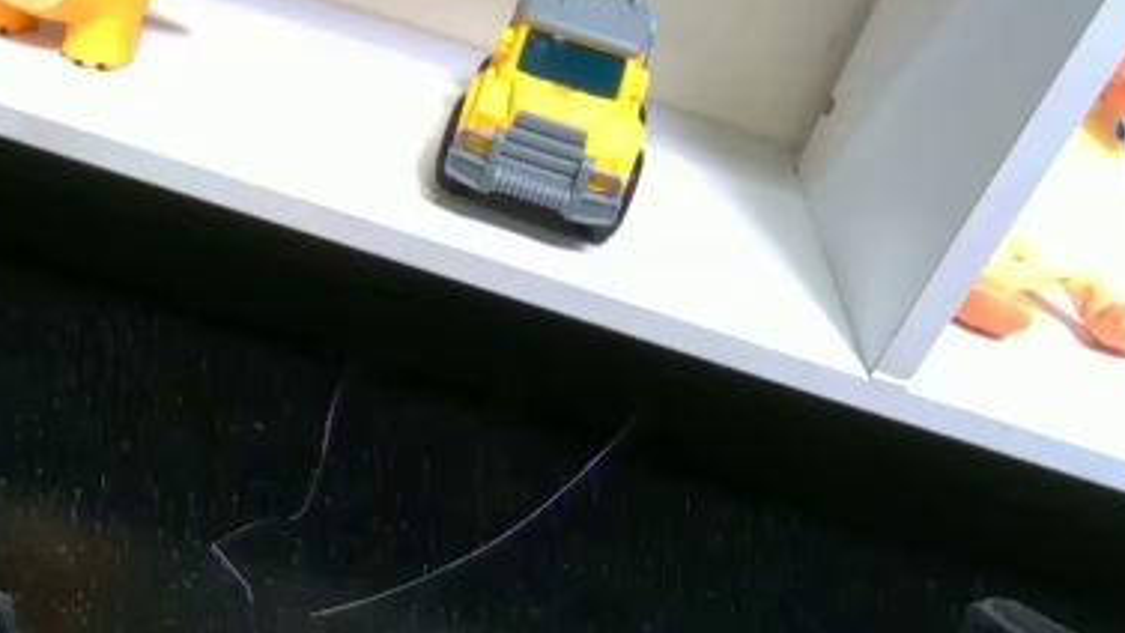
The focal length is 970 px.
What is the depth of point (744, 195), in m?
0.39
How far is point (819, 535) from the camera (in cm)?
37.7
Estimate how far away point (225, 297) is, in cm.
40.9
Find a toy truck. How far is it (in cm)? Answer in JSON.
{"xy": [541, 147], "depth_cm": 29.2}
